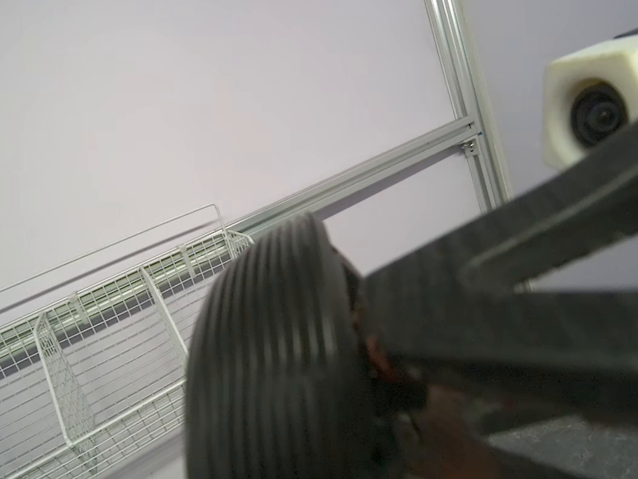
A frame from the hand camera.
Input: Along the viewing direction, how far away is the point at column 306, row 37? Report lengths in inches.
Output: 22.7 inches.
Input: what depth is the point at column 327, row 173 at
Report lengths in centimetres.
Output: 59.0 centimetres.
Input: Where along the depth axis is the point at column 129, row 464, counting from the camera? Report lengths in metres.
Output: 0.478 metres.
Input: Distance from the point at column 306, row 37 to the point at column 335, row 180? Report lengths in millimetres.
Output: 192 millimetres.
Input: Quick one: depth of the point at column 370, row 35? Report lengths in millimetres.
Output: 631 millimetres.
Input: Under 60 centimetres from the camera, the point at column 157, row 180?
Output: Yes.
